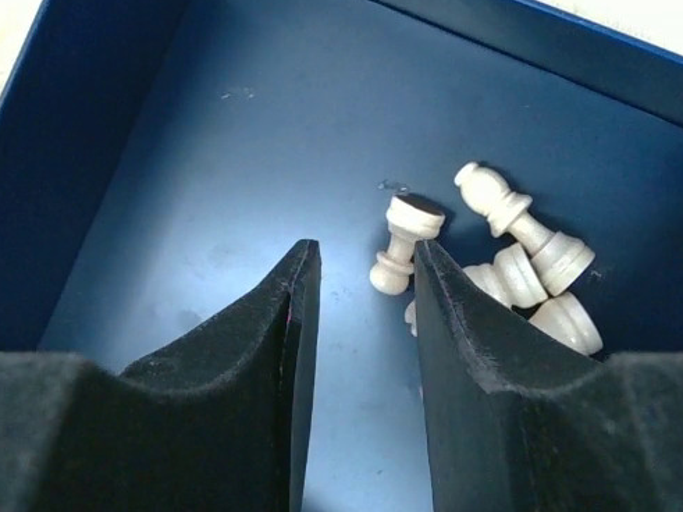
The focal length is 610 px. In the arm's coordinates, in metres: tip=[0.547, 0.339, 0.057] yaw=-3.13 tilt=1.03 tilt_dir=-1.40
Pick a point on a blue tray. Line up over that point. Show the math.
Blue tray: pixel (269, 73)
Spot straight below the gripper: (390, 253)
Offset right in the picture ≈ -0.041 m
Offset up in the picture ≈ 0.057 m
Picture right, in the arm's axes = (cos(yaw), sin(yaw)) = (cos(-3.13), sin(-3.13)) = (-1.000, -0.012)
Picture up, in the arm's axes = (-sin(yaw), cos(yaw)) = (0.012, -1.000)
Move = offset right × picture right + offset up × picture up = -0.041 × (-1.000, -0.012) + 0.057 × (0.012, -1.000) = (0.042, -0.057) m
Target = tip + move = (0.547, 0.339) + (0.042, -0.057) = (0.589, 0.282) m
Length of the move = √(0.042² + (-0.057)²) = 0.071 m
Already lined up (within 0.02 m)? 0.071 ≥ 0.02, so no
